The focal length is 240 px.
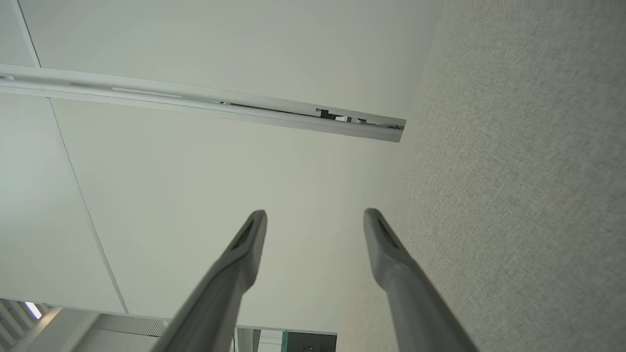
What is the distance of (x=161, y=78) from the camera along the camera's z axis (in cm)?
63.1

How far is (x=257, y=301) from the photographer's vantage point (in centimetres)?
100.0

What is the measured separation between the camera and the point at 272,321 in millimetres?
1057

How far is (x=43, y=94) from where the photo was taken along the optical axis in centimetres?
64.4

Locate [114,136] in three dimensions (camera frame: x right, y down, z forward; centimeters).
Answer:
(-58.5, -16.8, 69.3)

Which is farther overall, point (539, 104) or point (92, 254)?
point (92, 254)

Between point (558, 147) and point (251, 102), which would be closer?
point (558, 147)

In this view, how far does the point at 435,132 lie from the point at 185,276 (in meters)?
0.997

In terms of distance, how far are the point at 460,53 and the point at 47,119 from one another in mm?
1023

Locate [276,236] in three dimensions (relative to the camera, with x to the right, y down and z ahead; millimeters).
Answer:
(-131, 152, 853)

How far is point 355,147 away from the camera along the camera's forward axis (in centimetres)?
71.2

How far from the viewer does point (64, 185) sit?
29.60 inches

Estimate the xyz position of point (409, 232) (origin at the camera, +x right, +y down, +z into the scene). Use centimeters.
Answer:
(11.4, 4.7, 28.7)

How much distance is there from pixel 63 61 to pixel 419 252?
3.128 feet

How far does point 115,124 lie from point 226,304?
2.786 feet

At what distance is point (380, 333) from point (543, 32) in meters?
0.352

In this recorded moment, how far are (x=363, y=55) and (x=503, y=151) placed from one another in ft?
1.763

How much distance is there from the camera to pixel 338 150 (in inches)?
28.13

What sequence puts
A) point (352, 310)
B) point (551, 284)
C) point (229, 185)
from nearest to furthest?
point (551, 284) → point (352, 310) → point (229, 185)

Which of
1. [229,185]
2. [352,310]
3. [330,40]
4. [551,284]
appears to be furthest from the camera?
[229,185]

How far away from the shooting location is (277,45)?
595mm

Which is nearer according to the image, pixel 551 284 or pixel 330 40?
pixel 551 284

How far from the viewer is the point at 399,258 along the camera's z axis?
0.080 meters
